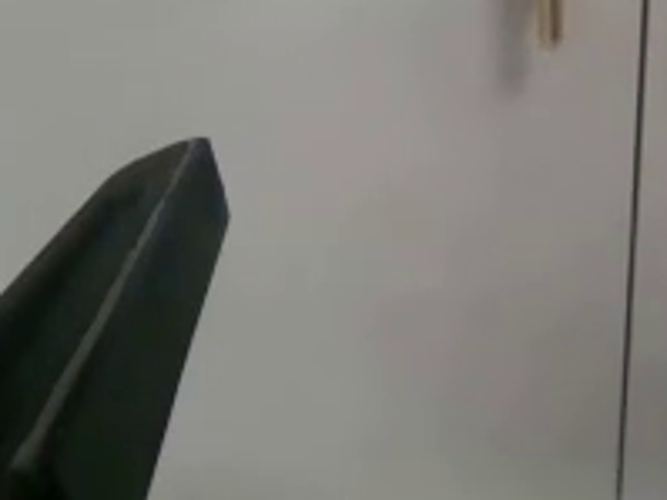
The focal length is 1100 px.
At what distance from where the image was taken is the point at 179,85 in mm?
540

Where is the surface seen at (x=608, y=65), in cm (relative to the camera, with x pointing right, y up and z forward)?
(12.5, 8.4, 47.8)

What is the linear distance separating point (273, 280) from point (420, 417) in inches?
5.64

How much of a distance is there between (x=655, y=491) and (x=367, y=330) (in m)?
0.24

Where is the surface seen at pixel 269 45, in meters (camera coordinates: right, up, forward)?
(-0.027, 0.094, 0.511)

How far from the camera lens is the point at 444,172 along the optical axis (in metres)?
0.54

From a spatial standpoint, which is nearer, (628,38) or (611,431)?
(628,38)

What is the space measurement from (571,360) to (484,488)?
15.3 centimetres

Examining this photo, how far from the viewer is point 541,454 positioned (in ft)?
2.31

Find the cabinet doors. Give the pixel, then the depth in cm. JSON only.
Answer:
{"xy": [320, 105], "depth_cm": 53.0}

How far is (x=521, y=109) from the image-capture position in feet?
1.66

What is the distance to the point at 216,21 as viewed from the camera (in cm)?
50.8

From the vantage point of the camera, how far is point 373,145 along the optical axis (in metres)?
0.54

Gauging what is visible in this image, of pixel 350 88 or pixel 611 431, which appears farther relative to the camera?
pixel 611 431

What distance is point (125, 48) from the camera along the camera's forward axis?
530 millimetres

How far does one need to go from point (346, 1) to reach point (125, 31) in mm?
107

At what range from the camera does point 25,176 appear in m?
0.60
